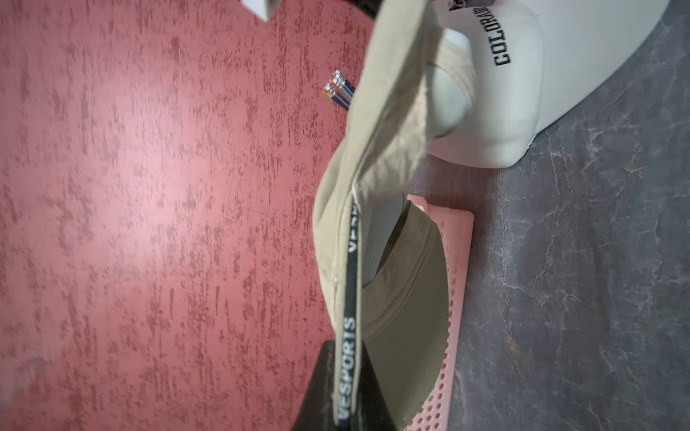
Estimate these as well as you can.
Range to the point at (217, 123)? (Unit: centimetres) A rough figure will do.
50

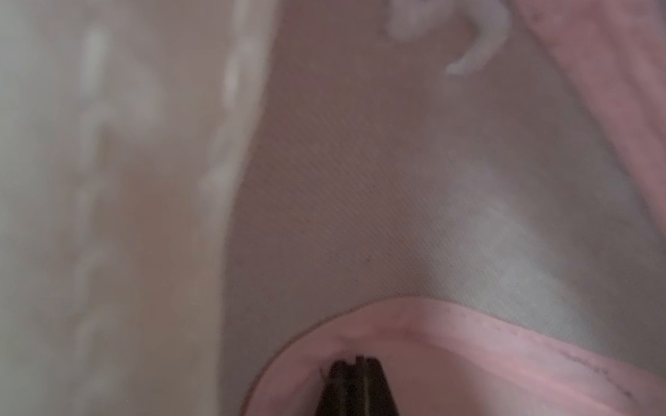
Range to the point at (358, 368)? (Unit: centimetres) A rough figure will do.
9

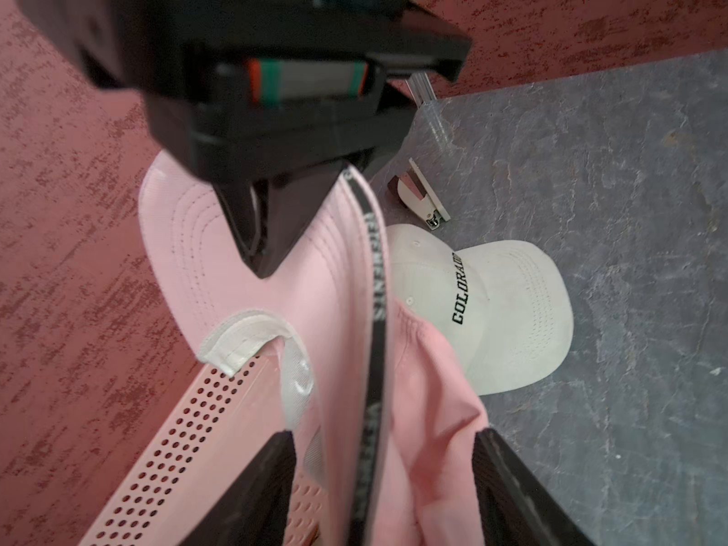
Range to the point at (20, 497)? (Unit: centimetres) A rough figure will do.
41

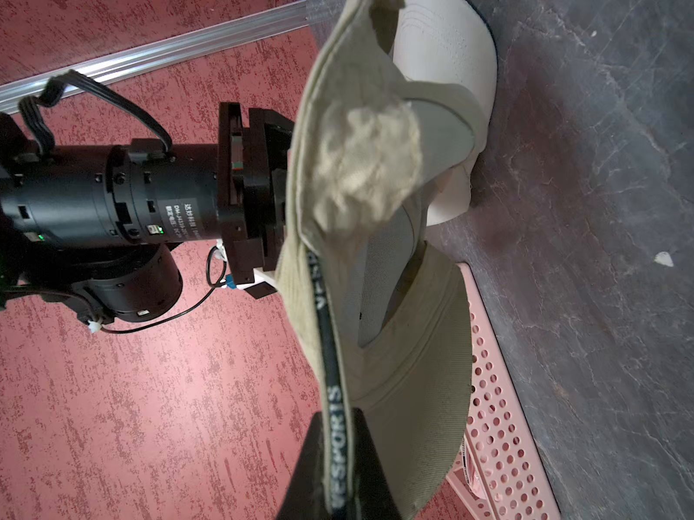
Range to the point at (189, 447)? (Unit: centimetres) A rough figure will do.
58

